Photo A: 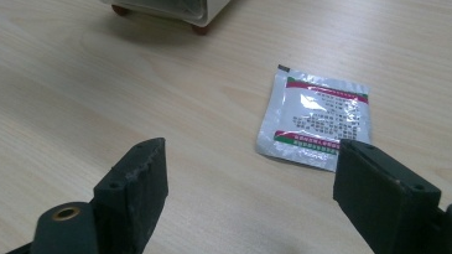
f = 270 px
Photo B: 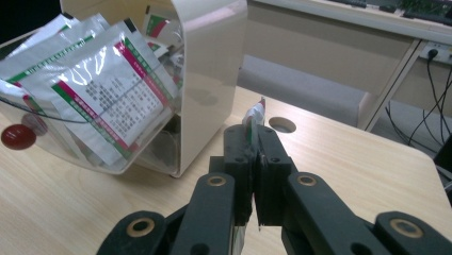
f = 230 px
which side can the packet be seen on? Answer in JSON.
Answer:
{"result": "left"}
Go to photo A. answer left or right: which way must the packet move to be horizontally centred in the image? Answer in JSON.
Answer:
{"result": "left"}
